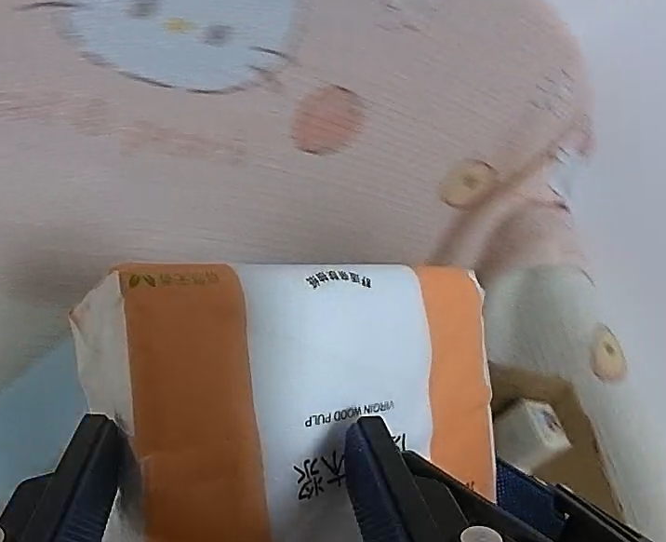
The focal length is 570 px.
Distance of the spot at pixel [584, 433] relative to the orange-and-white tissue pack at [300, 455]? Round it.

Approximately 0.48 metres.

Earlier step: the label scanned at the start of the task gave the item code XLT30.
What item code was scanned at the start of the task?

XLT30

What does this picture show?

Two dark gripper fingers are in front of an orange-and-white pack with upside-down printing, with a pale pink garment with a cartoon face behind it and an open cardboard box to the right.

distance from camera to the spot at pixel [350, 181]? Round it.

I'd estimate 0.51 metres.

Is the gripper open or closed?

The gripper is open, with its two dark fingers apart.

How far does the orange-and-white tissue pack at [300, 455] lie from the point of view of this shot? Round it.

It's about 0.12 metres away.

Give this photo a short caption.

Gripper at an orange-and-white pack

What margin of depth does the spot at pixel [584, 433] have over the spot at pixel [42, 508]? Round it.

That's about 0.43 metres.

